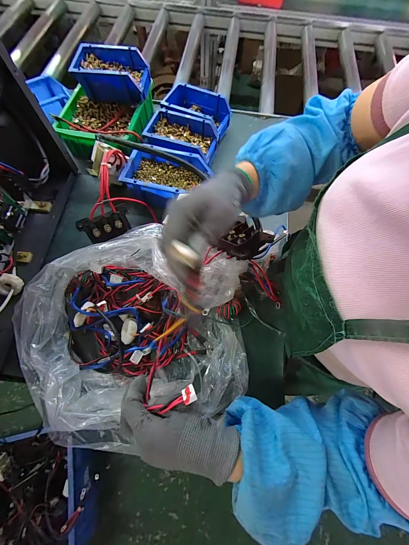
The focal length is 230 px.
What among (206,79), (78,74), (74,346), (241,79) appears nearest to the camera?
(74,346)

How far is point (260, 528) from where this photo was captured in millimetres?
206

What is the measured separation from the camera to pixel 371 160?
0.21 meters

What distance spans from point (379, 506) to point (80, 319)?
42.5cm

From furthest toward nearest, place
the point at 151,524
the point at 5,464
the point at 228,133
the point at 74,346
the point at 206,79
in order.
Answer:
the point at 206,79 > the point at 151,524 > the point at 5,464 > the point at 228,133 > the point at 74,346

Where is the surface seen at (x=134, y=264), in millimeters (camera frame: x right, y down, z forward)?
(-130, -14, 430)

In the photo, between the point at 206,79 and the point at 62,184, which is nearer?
the point at 62,184

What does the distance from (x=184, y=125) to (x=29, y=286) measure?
49.5cm

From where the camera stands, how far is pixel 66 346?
0.40 metres

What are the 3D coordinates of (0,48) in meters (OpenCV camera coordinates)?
(-0.305, -0.334, 0.344)

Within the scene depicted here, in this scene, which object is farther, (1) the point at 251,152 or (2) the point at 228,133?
(2) the point at 228,133

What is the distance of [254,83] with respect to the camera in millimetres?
1940

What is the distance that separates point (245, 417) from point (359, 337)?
0.15 meters

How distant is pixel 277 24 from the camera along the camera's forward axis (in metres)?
0.94

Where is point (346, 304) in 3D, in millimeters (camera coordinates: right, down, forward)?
(121, 27, 197)

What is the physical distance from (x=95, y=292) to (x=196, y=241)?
0.28 metres

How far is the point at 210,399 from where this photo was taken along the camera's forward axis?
0.37m

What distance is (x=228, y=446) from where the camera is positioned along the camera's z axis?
0.24 meters

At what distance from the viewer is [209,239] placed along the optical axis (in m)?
0.25

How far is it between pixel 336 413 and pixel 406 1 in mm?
1844

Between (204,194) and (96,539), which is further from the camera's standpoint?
(96,539)

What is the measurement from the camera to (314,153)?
290 mm

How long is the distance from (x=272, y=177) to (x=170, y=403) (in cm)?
29.3
